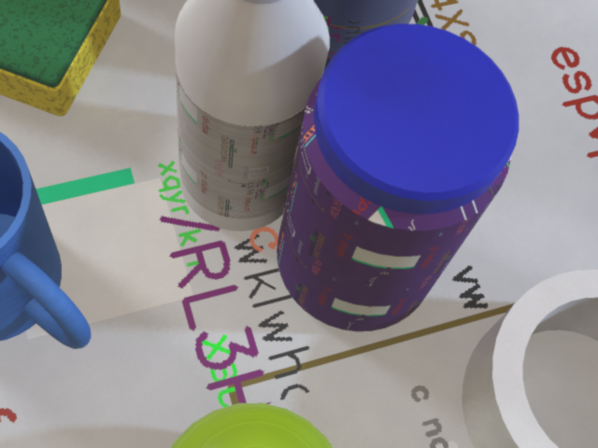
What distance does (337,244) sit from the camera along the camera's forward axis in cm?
34.8

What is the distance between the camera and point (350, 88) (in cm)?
31.7

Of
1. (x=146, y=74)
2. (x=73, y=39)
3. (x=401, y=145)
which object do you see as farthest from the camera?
(x=146, y=74)

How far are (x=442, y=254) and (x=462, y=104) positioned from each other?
6.3 cm

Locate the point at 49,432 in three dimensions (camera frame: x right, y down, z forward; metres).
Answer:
(-0.109, 0.091, 0.400)

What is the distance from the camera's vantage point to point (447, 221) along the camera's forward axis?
32.0 cm

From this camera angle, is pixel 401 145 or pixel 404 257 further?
pixel 404 257

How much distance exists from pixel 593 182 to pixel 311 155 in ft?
0.71

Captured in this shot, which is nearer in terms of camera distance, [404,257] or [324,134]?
[324,134]

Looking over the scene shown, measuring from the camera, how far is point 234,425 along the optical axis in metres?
0.35

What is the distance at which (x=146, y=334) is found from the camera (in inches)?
16.62

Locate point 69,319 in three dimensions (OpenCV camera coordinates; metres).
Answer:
(-0.089, 0.037, 0.353)

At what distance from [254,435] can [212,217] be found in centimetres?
13.0

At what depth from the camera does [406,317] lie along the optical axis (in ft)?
1.44

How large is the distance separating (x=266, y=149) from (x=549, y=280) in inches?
5.43

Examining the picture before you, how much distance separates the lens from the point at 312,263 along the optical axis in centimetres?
38.0

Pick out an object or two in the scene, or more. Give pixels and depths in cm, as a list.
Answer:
- mug (36, 248): 37.2 cm

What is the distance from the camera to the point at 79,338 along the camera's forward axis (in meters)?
0.36
